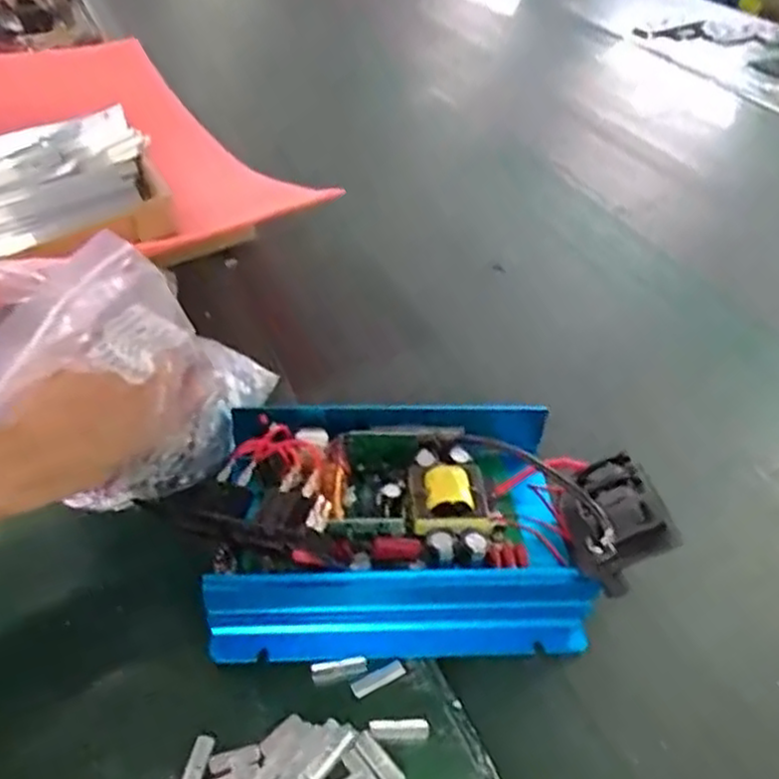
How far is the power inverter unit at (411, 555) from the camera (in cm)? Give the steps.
Edge pixels: (145, 504), (668, 508)
Actual size ≈ 32.4 cm
Apparent size = √((668 − 145)² + (508 − 504)²) = 523 px
Focal length ≈ 730 px
Depth = focal length × actual size ÷ apparent size = 730 × 32.4 ÷ 523 = 45.2 cm
